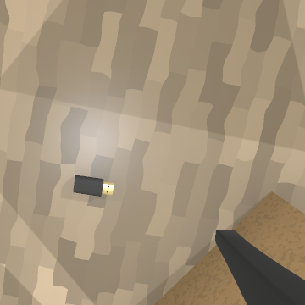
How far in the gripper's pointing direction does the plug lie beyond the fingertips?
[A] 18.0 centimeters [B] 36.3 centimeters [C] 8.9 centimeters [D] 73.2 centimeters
C
